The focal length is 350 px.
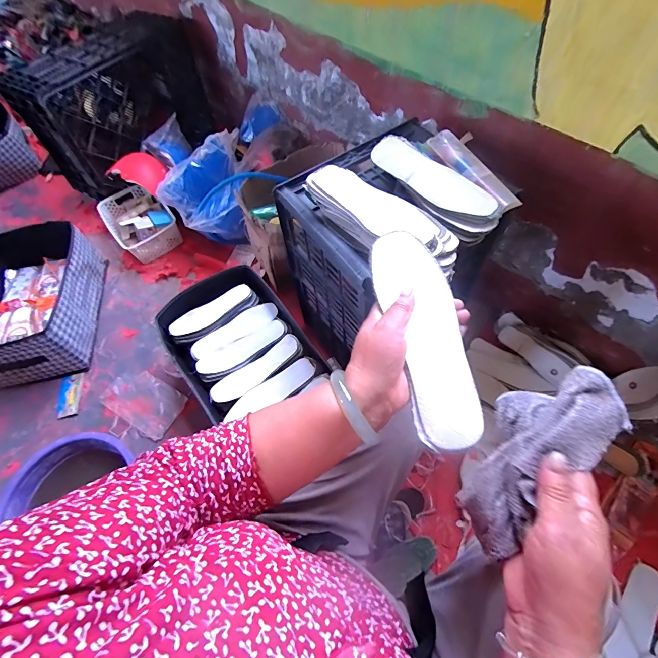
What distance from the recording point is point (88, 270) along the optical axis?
3.544 feet

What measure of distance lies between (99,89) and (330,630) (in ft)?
5.20

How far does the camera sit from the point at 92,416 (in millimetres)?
953

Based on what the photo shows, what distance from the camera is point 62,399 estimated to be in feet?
3.23

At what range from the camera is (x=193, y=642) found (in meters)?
0.19

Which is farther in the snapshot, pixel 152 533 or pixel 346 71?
pixel 346 71

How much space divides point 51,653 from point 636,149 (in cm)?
83.4

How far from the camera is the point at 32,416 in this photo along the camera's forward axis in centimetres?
97.6

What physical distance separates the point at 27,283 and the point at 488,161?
1.39 metres

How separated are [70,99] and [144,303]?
2.272ft

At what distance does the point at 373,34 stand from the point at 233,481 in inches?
35.42

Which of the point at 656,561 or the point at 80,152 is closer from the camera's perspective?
the point at 656,561

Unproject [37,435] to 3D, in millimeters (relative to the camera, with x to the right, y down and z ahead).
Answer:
(-779, 283, 946)

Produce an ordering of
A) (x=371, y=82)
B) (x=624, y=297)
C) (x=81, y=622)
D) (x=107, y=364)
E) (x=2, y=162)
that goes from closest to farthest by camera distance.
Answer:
1. (x=81, y=622)
2. (x=624, y=297)
3. (x=371, y=82)
4. (x=107, y=364)
5. (x=2, y=162)

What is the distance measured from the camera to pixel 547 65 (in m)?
0.57

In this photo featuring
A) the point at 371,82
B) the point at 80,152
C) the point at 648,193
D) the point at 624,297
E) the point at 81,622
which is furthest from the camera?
the point at 80,152

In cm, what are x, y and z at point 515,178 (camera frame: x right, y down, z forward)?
(38.0, -30.6, 72.1)

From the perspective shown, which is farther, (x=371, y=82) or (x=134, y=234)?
(x=134, y=234)

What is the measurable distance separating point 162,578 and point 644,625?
0.90 meters

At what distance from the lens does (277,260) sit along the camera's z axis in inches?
37.92

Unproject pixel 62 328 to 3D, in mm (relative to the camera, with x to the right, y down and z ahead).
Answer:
(-699, -1, 927)

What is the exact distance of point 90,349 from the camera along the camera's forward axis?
103.4 centimetres

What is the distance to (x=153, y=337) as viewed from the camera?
1.07 m
